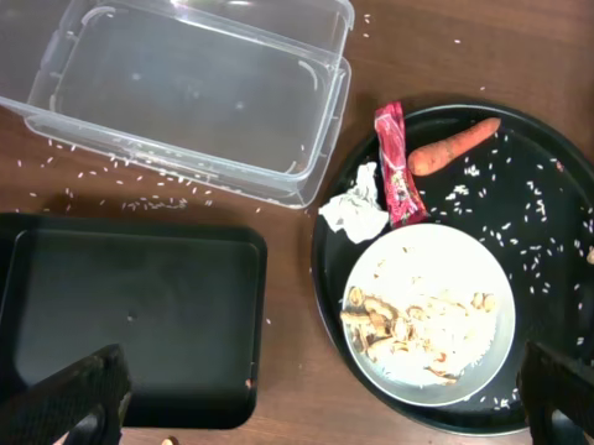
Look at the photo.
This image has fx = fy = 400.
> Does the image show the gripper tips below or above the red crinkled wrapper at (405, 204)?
Below
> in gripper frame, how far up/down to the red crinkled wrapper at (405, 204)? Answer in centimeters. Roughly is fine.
Down 10 centimetres
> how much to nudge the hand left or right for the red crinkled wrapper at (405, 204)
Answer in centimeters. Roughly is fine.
Right 8 centimetres
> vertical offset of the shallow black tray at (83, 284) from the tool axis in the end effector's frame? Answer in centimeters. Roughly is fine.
Down 16 centimetres
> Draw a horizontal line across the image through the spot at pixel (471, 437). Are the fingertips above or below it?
Above
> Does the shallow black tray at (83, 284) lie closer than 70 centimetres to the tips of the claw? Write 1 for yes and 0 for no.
1
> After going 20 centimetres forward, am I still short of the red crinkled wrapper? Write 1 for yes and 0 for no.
1
